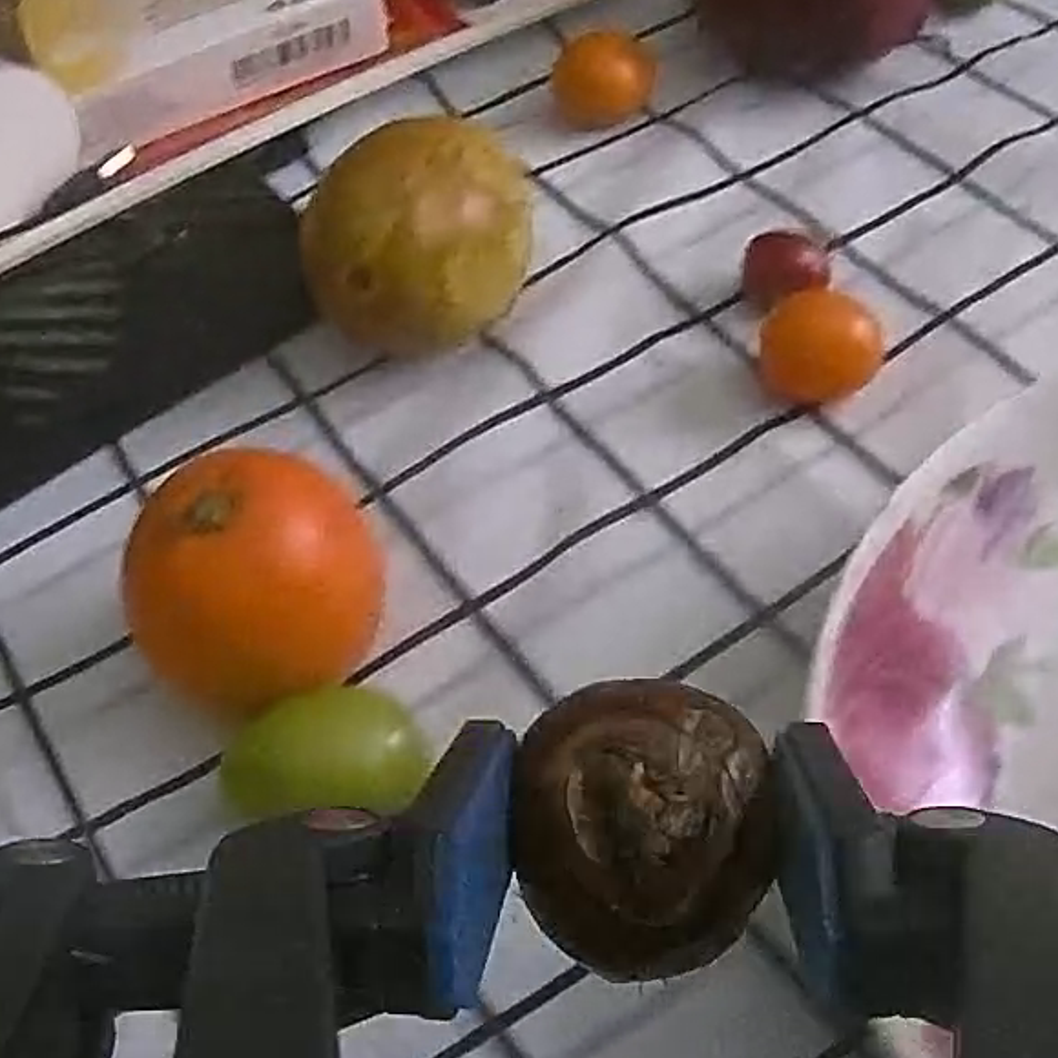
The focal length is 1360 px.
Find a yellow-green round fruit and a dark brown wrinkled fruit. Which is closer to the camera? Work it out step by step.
Yellow-green round fruit: pixel (416, 230), depth: about 29.8 cm
Dark brown wrinkled fruit: pixel (643, 852), depth: about 12.6 cm
Compare the depths: 12.6 < 29.8
Closer: dark brown wrinkled fruit
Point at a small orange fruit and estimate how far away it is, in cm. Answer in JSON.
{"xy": [821, 343], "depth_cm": 30.4}
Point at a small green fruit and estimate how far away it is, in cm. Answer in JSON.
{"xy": [321, 754], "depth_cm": 23.1}
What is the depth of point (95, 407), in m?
0.317
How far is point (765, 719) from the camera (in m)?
0.259
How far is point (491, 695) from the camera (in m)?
0.265
